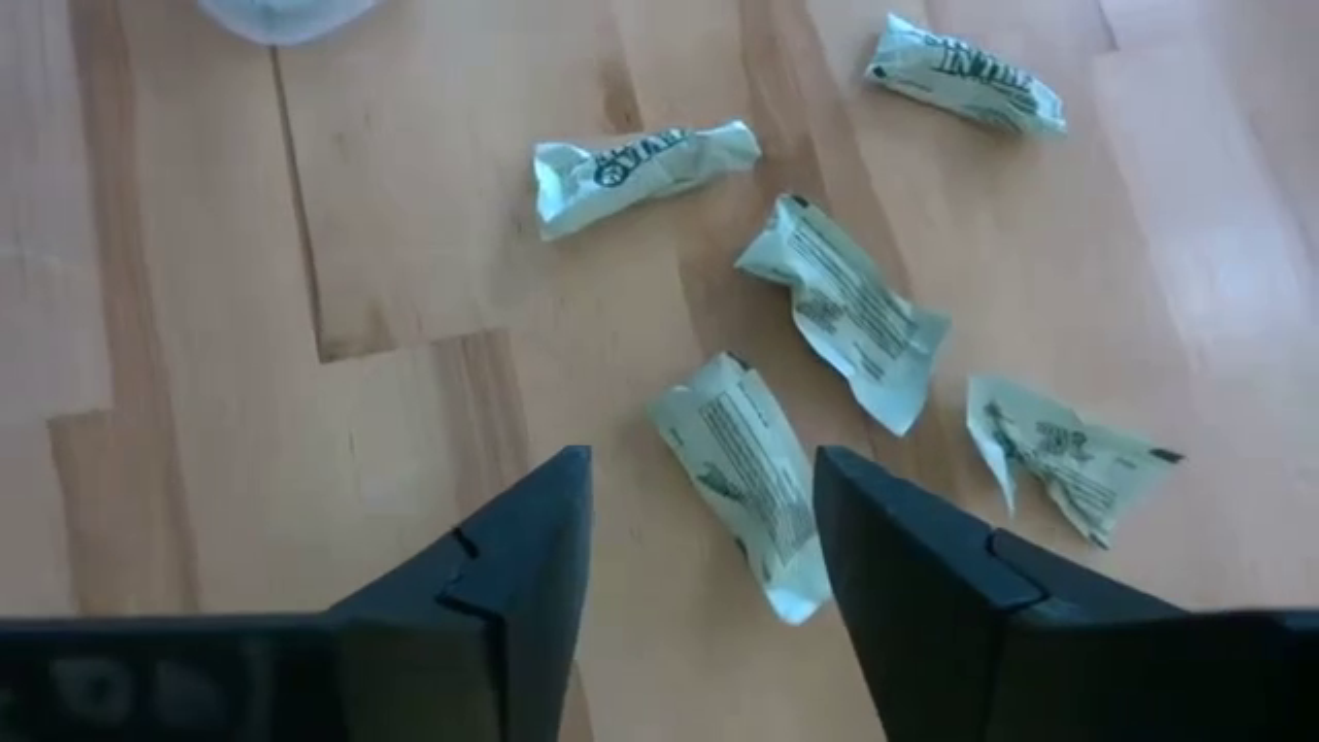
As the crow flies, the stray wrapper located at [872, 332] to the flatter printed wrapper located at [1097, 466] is 63 millimetres.
